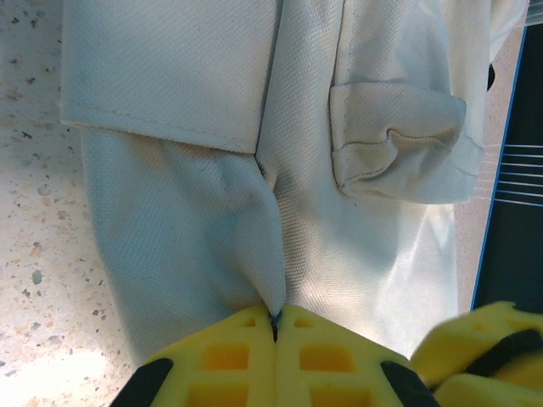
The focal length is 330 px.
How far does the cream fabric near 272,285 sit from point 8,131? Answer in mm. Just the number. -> 106
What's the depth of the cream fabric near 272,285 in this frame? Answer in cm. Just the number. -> 8.4
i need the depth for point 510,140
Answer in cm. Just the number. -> 65.8
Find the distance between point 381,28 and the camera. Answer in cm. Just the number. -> 10.4
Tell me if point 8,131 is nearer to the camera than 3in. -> no
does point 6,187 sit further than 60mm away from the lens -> yes
